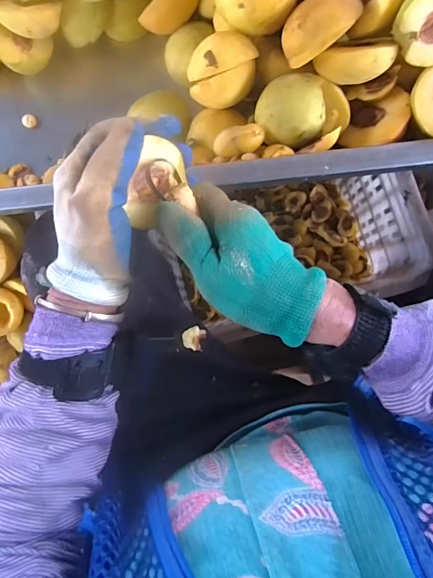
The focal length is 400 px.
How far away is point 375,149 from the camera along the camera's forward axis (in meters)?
0.33

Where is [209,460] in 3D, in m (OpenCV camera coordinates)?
(-0.006, 0.117, 0.290)

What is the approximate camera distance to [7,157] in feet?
1.35

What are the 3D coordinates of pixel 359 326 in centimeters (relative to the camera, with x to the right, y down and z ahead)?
(8.5, 2.1, 24.8)

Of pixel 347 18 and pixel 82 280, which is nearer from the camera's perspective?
pixel 82 280

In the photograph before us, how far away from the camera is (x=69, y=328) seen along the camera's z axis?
0.842 feet

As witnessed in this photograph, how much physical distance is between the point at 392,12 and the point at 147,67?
0.28 metres

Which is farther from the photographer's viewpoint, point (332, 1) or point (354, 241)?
point (354, 241)

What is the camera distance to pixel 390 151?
0.33 m

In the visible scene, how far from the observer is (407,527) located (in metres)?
0.20

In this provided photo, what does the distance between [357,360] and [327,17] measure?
0.25 m

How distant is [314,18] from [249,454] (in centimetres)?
32.1

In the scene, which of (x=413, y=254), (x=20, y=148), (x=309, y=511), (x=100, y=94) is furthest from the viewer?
(x=413, y=254)

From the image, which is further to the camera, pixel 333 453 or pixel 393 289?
pixel 393 289

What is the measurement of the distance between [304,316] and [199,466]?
130 mm

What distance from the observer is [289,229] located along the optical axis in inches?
26.89

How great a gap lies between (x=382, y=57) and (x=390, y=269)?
14.96 inches

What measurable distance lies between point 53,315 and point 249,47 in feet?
0.86

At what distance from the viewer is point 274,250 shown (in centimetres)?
25.4

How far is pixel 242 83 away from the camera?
33.5cm

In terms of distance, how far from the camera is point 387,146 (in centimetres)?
33.2

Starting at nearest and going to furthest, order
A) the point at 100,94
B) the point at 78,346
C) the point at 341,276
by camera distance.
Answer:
the point at 78,346
the point at 100,94
the point at 341,276

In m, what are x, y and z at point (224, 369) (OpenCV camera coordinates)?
(0.008, 0.093, 0.484)
